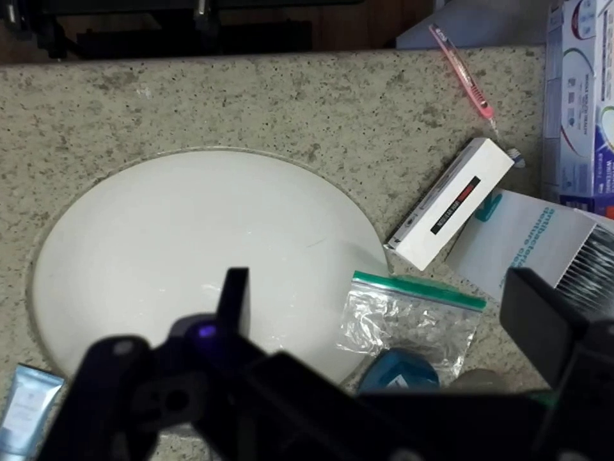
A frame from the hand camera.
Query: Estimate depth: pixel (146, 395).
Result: Depth: 10.7 cm.
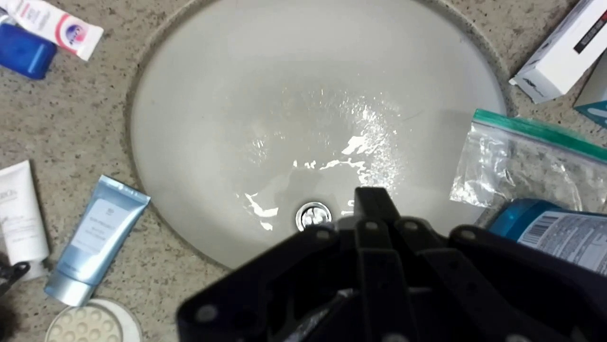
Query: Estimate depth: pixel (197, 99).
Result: Depth: 37.2 cm.
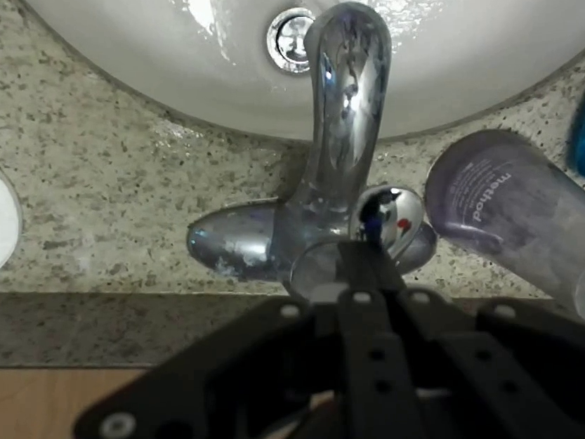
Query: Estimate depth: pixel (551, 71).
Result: Depth: 32.2 cm.
